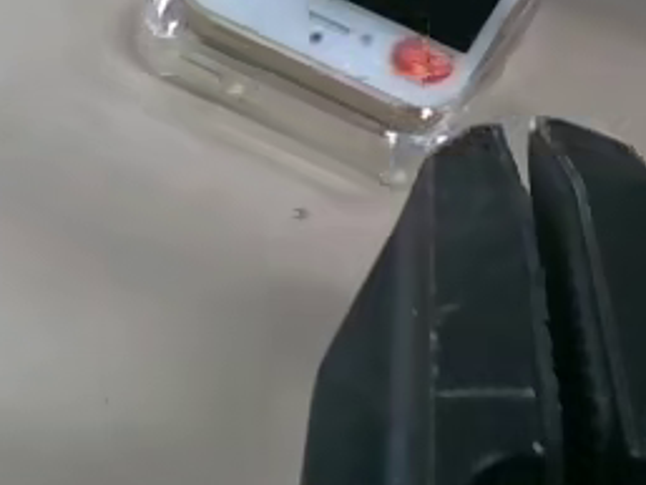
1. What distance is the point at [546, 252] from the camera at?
7.3 cm
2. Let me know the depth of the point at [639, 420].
6.0 cm
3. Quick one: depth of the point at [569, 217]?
7.3 cm
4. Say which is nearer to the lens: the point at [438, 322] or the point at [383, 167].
The point at [438, 322]
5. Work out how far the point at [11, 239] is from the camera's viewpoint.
14.2 cm
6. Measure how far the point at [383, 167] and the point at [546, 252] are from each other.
8.8 cm
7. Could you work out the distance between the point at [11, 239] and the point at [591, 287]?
9.7 cm
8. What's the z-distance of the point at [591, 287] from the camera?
6.7 cm
